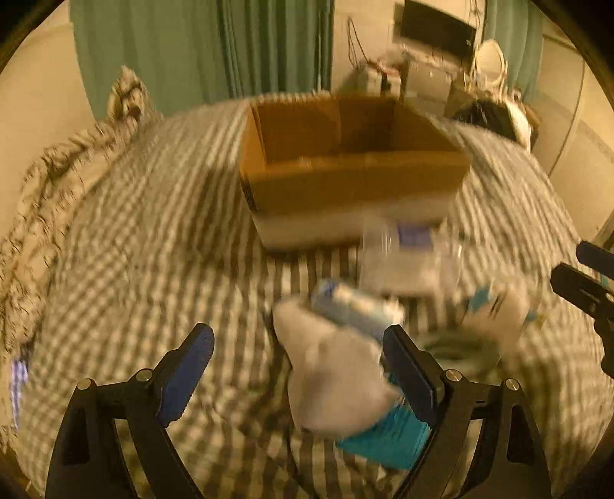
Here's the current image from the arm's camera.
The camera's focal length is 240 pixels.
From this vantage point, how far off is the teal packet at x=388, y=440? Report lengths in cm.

12.2 cm.

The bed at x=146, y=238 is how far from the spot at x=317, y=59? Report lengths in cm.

198.7 cm.

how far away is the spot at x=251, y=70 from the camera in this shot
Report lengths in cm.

145.1 cm.

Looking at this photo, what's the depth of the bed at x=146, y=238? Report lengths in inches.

10.2 in.

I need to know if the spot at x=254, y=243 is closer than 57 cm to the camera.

Yes.

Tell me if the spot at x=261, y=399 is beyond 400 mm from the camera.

No.

